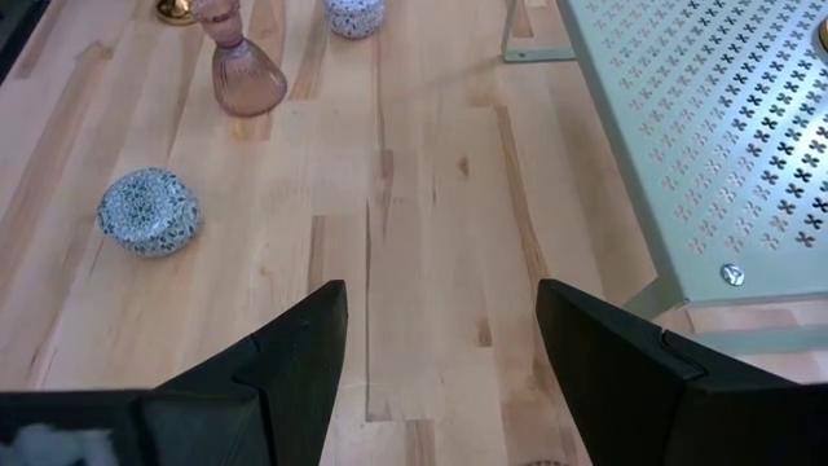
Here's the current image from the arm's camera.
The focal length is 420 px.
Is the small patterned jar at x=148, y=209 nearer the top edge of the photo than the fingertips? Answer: Yes.
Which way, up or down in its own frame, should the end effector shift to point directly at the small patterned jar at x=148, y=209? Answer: Move the gripper down.
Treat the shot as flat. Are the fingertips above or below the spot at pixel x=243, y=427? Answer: In the shot, the fingertips are above the spot at pixel x=243, y=427.
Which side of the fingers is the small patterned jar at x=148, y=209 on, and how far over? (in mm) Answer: About 199 mm to the left, I think.
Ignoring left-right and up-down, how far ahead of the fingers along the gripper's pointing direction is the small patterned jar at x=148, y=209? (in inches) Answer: Around 7.4 in to go.
